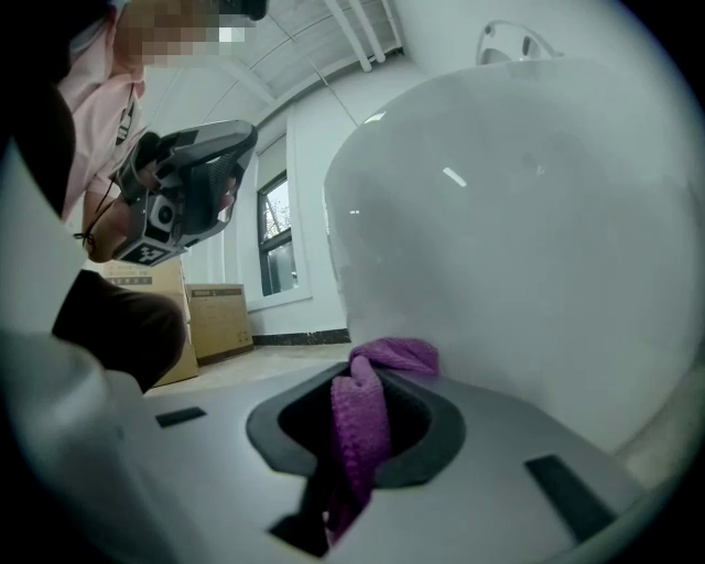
Between the surface at <284, 160> and the cardboard box near <218, 318>, the one lying at greater depth is the surface at <284, 160>.
The picture puts the surface at <277, 346> at a depth of 4 feet.
Looking through the camera, the surface at <315, 163> is about 4 feet away.
As the crow flies, the surface at <284, 160> to the cardboard box near <218, 318> is 6 feet.
The distance of the surface at <253, 231> from the surface at <315, 163> is about 4 feet.
The camera is separated from the surface at <270, 260> by 6 feet.
Along the camera's viewing axis, the surface at <253, 231> is 6 feet out.
The distance of the surface at <232, 173> from the surface at <235, 369> is about 3 feet.
